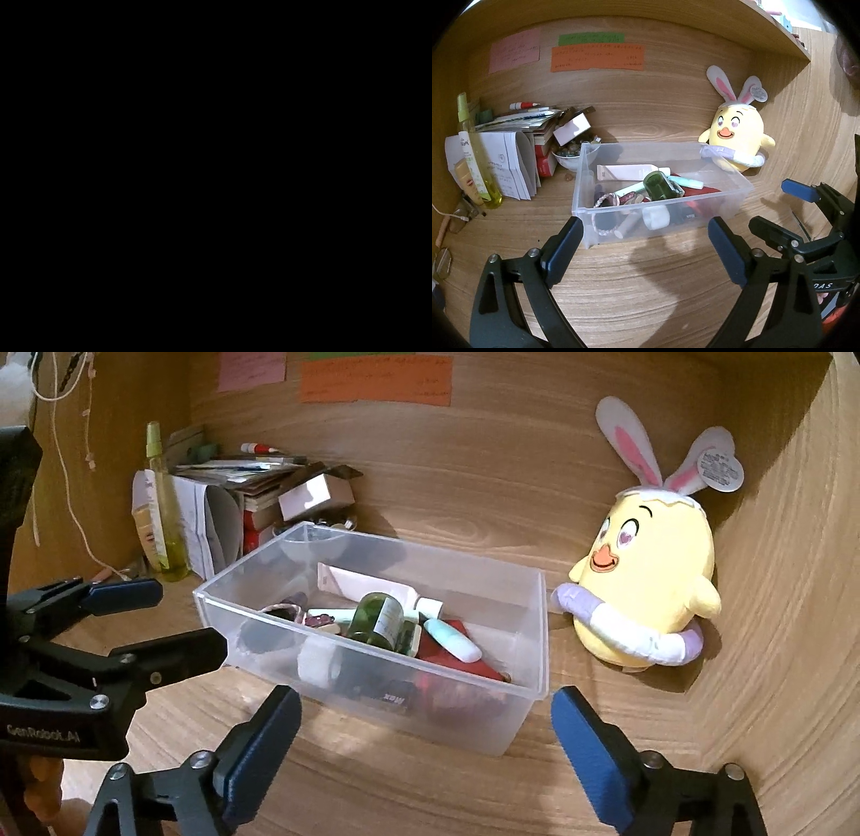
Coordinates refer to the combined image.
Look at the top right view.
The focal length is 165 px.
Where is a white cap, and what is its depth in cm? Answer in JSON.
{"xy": [655, 216], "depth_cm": 19.1}
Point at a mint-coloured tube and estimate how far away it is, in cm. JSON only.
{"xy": [688, 182], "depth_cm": 29.6}
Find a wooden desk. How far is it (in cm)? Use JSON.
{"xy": [636, 288], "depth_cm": 15.7}
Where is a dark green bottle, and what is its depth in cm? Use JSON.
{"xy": [659, 186], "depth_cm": 25.4}
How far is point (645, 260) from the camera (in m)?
0.191
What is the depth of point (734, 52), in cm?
32.2
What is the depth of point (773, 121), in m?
0.315
